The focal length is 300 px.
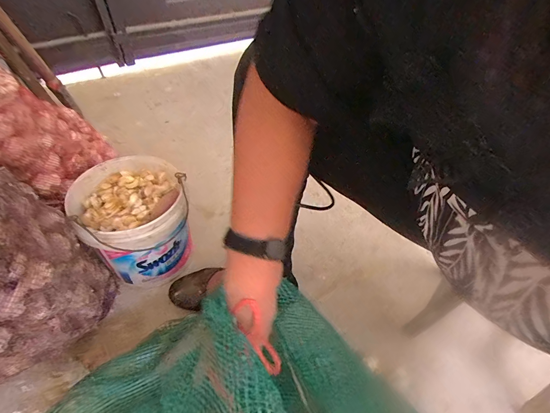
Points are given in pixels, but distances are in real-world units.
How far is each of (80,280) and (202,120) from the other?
2.302ft

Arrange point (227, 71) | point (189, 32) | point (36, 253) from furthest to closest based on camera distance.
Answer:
point (227, 71) > point (189, 32) > point (36, 253)

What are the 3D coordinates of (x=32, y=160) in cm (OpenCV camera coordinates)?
(-41.4, -7.8, 51.5)

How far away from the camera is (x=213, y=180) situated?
0.848m

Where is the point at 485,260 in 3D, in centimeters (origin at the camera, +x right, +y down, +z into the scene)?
(16.4, 4.2, 23.4)

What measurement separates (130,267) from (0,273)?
0.248 meters

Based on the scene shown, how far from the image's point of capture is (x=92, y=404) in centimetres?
33.3

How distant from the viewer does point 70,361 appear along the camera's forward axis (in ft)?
1.678

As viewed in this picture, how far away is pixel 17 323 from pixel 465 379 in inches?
26.33

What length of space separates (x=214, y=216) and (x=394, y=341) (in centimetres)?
48.1

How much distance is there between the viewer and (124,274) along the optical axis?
57.0cm

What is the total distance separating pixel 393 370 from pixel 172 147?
0.807 m

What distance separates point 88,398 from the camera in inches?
13.26

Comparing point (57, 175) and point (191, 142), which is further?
point (191, 142)

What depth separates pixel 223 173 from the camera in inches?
34.22

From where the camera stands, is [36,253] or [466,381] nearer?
[36,253]

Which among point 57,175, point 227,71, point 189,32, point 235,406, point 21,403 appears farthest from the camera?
point 227,71

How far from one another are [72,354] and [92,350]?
0.099 ft

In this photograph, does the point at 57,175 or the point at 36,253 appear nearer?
the point at 36,253

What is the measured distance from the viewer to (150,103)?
1.014m

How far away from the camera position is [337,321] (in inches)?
23.85

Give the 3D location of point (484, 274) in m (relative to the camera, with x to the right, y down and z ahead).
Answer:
(0.168, 0.055, 0.241)

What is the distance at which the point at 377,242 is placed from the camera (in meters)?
0.709
